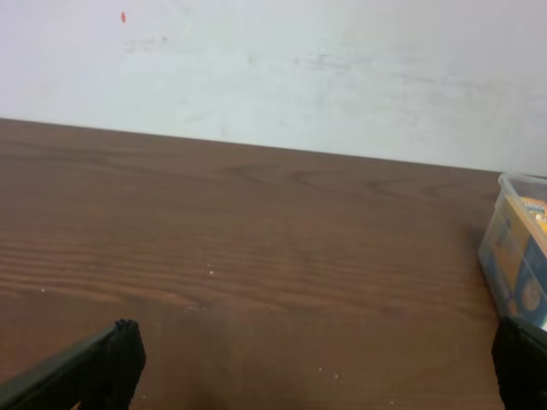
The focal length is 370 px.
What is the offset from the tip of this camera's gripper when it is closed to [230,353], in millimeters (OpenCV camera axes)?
(-40, 78, 188)

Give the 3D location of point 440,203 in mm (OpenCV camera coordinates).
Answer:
(239, -2, 509)

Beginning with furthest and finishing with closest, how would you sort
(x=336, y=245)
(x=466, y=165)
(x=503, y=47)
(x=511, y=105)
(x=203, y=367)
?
(x=466, y=165) → (x=511, y=105) → (x=503, y=47) → (x=336, y=245) → (x=203, y=367)

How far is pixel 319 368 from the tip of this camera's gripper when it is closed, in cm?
20.3

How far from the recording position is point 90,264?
351 mm

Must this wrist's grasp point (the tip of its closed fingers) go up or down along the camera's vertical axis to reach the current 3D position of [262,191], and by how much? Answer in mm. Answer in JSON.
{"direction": "up", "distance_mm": 51}

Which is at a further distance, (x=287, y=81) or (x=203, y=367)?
(x=287, y=81)

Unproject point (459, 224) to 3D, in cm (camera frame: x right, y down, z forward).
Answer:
(24.5, 2.6, 46.4)

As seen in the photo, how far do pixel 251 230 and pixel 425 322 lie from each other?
0.202 metres

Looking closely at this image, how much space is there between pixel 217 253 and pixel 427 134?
16.28 inches

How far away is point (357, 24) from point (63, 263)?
1.512 feet

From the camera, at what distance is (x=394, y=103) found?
22.30 inches

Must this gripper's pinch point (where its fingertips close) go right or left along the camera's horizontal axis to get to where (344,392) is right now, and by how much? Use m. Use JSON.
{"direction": "right", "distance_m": 0.043}

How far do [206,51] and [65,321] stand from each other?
395 mm

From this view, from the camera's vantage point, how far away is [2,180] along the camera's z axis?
45.7cm

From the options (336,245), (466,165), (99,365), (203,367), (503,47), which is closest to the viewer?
(99,365)

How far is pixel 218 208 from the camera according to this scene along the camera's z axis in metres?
0.445

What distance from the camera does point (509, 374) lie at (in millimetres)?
78

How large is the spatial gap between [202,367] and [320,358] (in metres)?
0.088

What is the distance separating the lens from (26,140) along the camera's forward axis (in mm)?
550

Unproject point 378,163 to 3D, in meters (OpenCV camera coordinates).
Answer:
(0.176, -0.069, 0.602)

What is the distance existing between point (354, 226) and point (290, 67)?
25.9cm

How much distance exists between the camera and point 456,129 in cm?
58.7

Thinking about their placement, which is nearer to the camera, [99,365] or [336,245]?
[99,365]

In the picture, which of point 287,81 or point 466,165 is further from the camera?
point 466,165

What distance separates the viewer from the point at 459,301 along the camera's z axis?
0.346 metres

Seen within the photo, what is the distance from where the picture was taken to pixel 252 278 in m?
0.352
